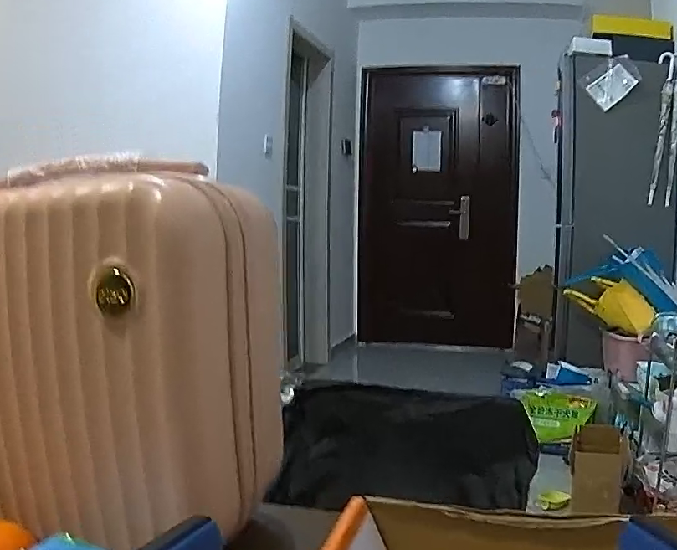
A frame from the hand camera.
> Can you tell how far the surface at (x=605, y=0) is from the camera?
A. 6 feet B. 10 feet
B.
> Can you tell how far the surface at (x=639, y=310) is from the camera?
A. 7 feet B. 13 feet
A.
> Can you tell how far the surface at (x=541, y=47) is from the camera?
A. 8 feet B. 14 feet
B.
